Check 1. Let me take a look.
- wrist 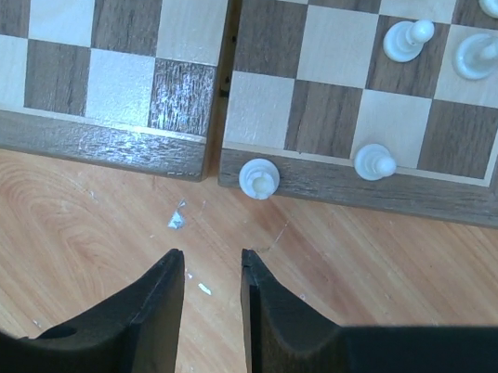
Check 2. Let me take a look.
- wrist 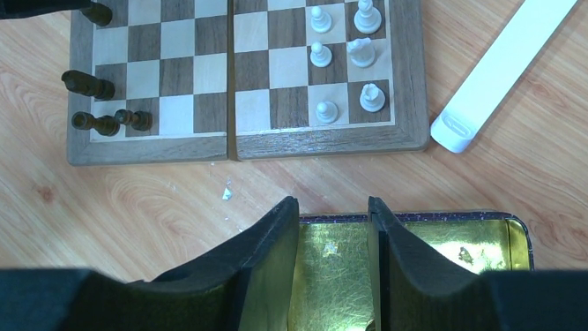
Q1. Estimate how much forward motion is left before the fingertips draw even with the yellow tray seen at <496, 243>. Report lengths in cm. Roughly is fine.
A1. Approximately 5cm.

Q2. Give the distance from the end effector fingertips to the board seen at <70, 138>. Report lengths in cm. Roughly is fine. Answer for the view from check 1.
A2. Approximately 9cm.

